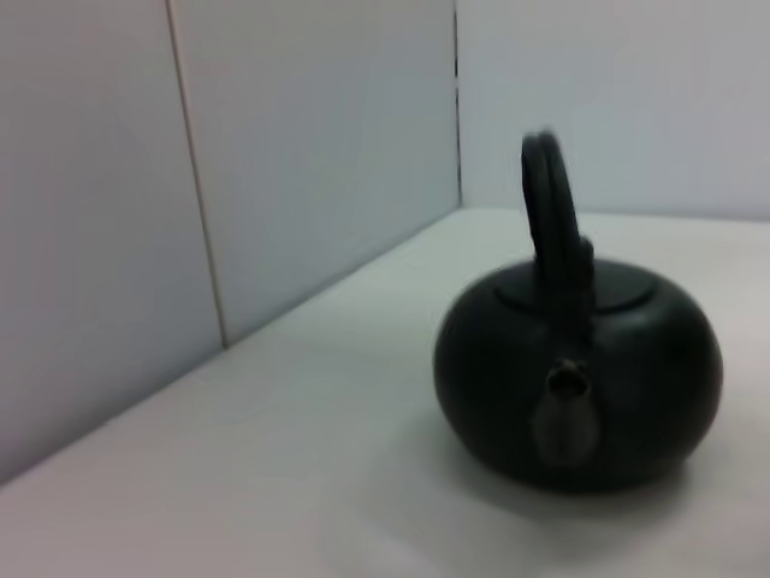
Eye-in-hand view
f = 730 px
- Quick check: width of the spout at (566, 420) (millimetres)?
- 24 millimetres, roughly.
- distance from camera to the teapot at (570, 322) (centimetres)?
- Maybe 31.0 centimetres.
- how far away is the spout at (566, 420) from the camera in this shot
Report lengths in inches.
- About 11.2 inches.
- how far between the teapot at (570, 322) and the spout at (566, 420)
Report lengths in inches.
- Somewhere around 1.8 inches.
